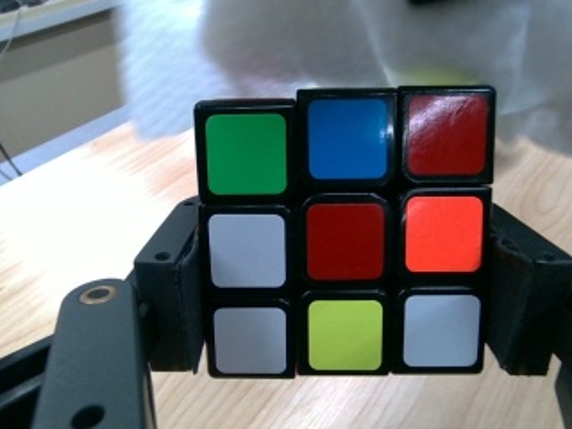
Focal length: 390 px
[request] What's the z-distance of the puzzle cube at column 345, row 235 from the camera, in mm? Roughly is fine. Say it as you would aloud.
[reply] eighty-two millimetres
[request] What's the z-distance of pixel column 102, row 95 from the camera, in mm? Roughly is fine. Say it as you would aloud.
[reply] one thousand five hundred thirty-three millimetres
[request] What's the z-distance of pixel column 61, row 217 from the camera, in mm? Roughly is fine. Say it as you would aloud.
[reply] three hundred forty-six millimetres
[request] What's the z-distance of pixel column 22, row 45 from the camera, in mm? Roughly is fine. Say it as you would aloud.
[reply] one thousand two hundred ninety-five millimetres
[request] What's the z-distance of pixel column 442, row 201 from the camera, in mm? Roughly is fine. Say it as you would aloud.
[reply] eighty millimetres
[request] What's the z-distance of pixel column 410, row 229 from the camera, in mm? Roughly is fine. Say it as you would aloud.
[reply] eighty-one millimetres
[request] Between pixel column 126, row 285 and pixel column 549, row 404, which is at greater depth?
[reply] pixel column 549, row 404
[request] how far apart pixel column 102, row 95 and the puzzle cube at column 345, row 235
[mm] Roughly is fine. Say it as you would aloud.
[reply] one thousand six hundred ninety-four millimetres
